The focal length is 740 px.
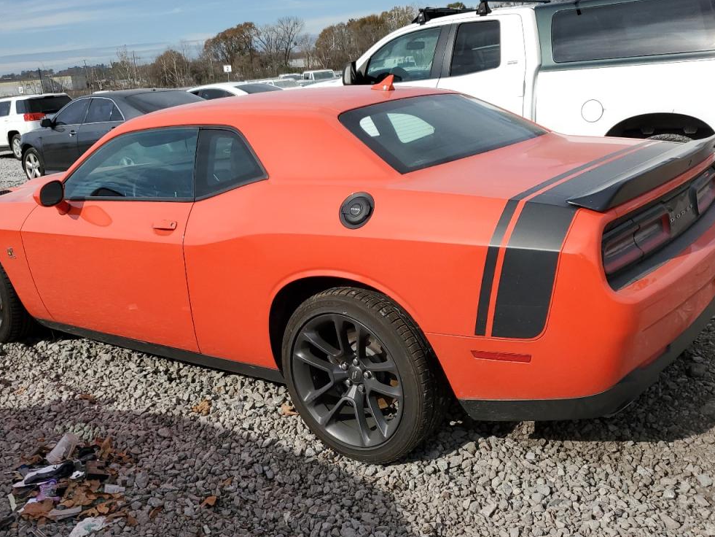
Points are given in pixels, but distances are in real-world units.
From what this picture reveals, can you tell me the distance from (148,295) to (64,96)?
16.6 m

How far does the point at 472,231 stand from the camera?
2.69m

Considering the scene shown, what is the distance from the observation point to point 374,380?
10.3 ft

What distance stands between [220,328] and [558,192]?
1763 mm

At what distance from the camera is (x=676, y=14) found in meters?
6.26

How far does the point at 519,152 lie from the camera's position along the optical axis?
352 centimetres

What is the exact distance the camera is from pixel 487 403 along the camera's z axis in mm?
2887

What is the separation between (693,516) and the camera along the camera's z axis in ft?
9.03

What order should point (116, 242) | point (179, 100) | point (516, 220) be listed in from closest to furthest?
point (516, 220)
point (116, 242)
point (179, 100)

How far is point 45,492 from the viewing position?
3239 mm

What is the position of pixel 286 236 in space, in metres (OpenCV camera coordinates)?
(-0.30, -0.14, 3.16)

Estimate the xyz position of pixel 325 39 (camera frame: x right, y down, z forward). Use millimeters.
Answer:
(-2653, -18834, 60579)

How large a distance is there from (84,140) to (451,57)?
23.0 feet

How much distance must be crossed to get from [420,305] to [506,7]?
555 centimetres

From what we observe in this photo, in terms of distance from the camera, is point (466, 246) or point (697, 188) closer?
point (466, 246)

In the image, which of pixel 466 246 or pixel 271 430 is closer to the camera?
pixel 466 246

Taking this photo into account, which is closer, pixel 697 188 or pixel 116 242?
pixel 697 188

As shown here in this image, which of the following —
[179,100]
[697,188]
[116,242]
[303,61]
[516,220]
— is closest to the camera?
[516,220]

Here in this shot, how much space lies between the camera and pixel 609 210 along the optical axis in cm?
258

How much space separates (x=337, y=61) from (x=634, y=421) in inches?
2252

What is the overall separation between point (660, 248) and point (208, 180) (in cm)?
207

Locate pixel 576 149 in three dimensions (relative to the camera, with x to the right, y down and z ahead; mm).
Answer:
(1045, -570, 3552)

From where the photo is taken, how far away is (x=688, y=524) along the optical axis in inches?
107
